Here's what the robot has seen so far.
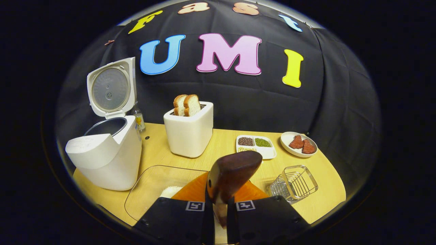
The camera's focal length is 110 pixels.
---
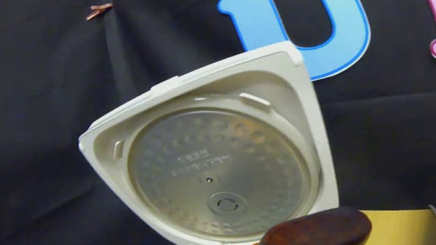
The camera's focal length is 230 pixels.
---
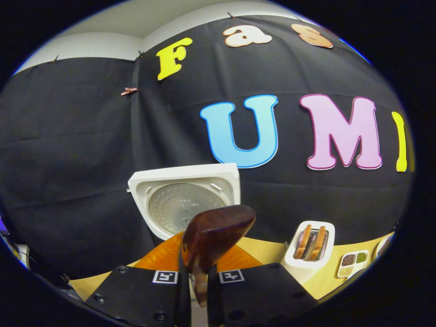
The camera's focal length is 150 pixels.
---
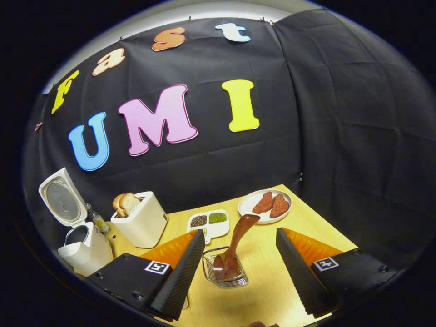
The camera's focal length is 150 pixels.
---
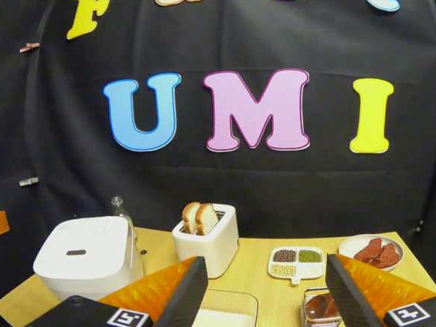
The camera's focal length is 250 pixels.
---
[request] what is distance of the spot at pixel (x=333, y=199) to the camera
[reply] 82.0 cm.
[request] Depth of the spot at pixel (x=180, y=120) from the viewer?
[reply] 84.5 cm.
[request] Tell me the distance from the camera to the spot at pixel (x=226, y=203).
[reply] 89.5 cm.
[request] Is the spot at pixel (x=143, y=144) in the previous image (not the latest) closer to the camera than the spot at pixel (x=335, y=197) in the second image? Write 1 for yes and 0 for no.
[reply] 0
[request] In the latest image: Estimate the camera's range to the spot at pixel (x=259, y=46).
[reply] 74.1 cm.
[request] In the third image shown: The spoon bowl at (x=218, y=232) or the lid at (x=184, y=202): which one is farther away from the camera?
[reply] The lid.
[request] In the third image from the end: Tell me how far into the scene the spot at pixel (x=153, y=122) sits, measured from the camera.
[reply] 70.8 cm.
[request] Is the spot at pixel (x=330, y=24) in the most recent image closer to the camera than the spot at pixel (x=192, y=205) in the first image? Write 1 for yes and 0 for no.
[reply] 0
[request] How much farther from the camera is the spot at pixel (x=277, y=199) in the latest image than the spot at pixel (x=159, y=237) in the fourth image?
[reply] 40.6 cm.
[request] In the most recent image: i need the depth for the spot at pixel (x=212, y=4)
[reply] 72.1 cm.
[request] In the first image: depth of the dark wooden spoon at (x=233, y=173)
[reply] 5.9 cm.
